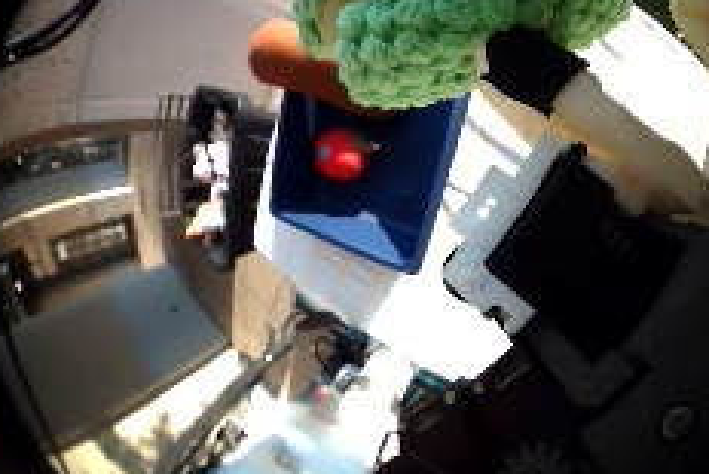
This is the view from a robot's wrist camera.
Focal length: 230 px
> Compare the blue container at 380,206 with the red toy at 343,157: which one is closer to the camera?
the red toy
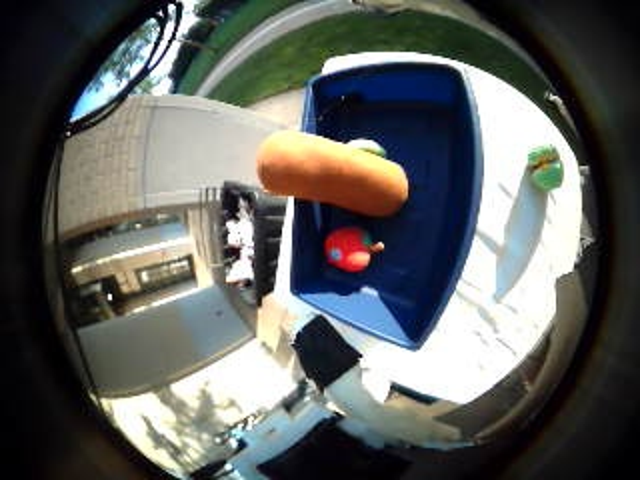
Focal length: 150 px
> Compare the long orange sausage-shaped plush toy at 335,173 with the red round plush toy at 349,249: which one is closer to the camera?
the long orange sausage-shaped plush toy
